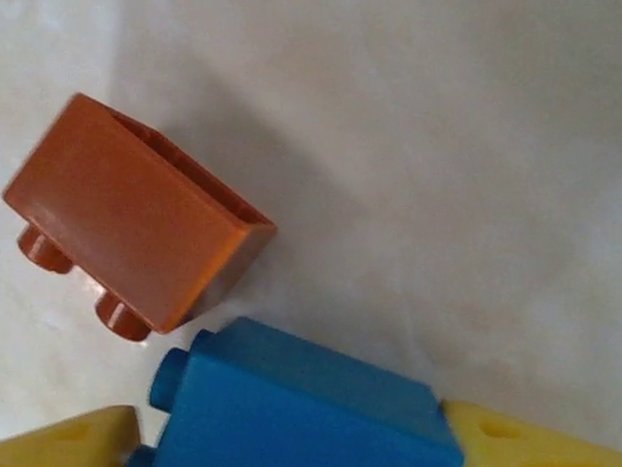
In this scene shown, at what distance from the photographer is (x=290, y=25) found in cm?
10.3

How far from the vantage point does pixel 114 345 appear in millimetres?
106

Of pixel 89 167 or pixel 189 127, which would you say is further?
pixel 189 127

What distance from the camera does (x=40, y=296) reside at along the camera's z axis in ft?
0.35

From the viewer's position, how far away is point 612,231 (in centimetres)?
9.9

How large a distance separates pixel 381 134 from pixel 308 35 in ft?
0.08

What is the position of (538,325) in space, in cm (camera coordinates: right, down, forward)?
(4.1, 1.7, 10.0)

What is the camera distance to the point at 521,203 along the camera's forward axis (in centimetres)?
10.0

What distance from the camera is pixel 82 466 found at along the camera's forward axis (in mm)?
68

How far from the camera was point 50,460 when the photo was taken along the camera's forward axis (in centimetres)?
7.0

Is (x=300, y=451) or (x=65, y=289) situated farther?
(x=65, y=289)

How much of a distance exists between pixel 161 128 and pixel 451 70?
0.184 feet

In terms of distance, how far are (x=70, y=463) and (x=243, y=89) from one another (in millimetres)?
70

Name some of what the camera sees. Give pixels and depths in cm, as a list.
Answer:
- orange-brown lego (140, 221): 7.3 cm
- blue lego (300, 437): 7.3 cm

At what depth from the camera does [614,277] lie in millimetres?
99

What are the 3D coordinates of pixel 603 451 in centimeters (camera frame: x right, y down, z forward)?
(3.9, 2.9, 7.5)

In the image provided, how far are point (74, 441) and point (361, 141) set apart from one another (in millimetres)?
69
